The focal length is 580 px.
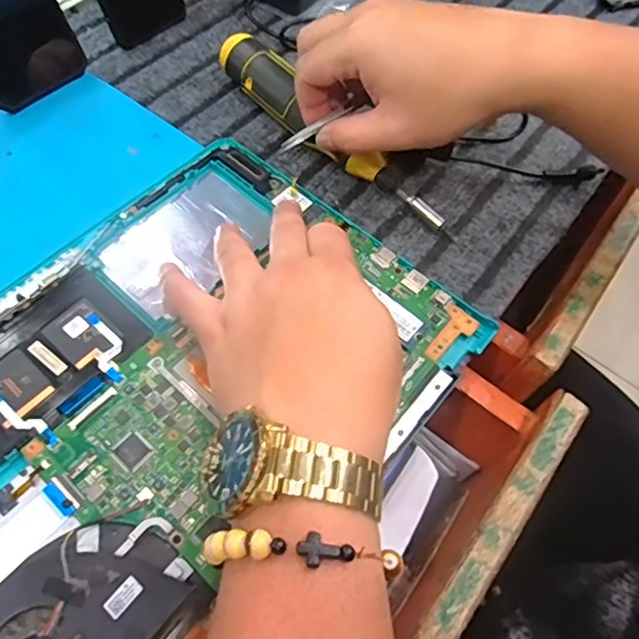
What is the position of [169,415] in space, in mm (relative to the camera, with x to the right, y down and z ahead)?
(-80, 51, 306)

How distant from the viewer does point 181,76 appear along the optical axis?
1.480 feet

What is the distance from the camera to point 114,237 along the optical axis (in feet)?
1.17

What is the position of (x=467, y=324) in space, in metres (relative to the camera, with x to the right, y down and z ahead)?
(0.089, 0.002, 0.363)

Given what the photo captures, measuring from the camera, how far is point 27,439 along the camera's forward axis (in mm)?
288

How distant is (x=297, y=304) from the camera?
270 mm

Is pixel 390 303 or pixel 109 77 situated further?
pixel 109 77

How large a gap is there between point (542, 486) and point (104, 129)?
14.52 inches

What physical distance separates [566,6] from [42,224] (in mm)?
539

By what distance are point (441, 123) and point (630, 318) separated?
3.745 feet

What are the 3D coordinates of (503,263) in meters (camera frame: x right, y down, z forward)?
(0.122, -0.038, 0.400)

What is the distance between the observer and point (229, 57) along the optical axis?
433 mm

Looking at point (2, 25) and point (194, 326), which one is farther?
point (2, 25)

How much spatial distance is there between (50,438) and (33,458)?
0.040 feet

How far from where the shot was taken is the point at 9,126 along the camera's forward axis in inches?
15.49

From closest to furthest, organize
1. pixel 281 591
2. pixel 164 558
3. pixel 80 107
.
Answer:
pixel 281 591 → pixel 164 558 → pixel 80 107

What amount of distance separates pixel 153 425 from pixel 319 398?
0.11m

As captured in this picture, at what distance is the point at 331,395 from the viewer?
24.6 cm

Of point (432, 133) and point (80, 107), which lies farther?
point (80, 107)

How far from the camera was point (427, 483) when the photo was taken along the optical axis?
1.217ft

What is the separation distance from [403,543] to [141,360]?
0.18 meters

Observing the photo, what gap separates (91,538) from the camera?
0.27m

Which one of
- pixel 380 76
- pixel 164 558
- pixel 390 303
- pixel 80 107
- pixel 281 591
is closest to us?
pixel 281 591
